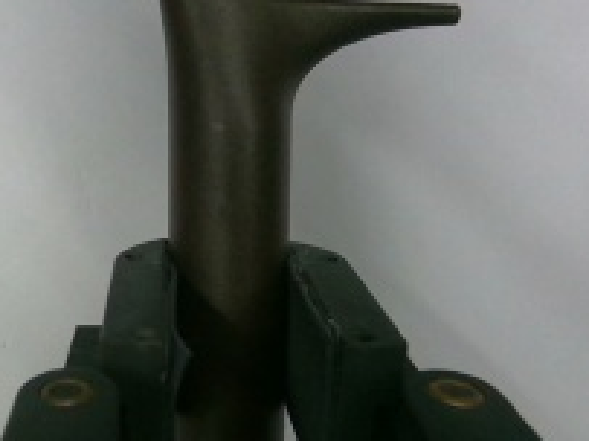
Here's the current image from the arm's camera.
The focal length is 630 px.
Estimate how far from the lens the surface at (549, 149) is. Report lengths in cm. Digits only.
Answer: 16.6
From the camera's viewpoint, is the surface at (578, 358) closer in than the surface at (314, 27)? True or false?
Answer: false
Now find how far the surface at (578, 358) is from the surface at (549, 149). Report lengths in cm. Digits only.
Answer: 4.9
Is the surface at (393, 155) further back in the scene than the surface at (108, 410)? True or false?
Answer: true
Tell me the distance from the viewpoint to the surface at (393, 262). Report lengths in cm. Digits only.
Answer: 15.6
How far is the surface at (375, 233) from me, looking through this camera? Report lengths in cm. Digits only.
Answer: 15.6
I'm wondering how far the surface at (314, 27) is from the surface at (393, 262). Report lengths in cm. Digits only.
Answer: 8.6
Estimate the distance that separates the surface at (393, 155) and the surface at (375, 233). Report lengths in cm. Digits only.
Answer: 2.0
